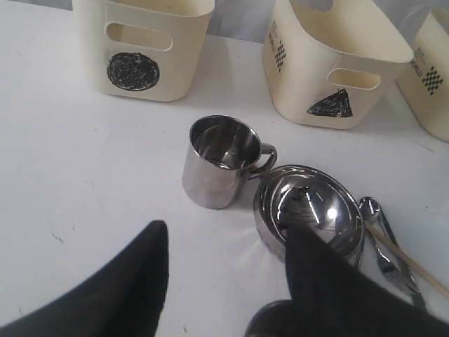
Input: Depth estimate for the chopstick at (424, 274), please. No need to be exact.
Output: 16 in
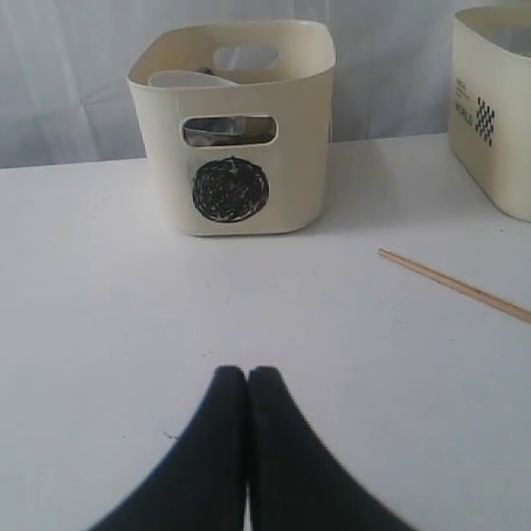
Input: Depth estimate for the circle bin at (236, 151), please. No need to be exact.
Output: 19 in
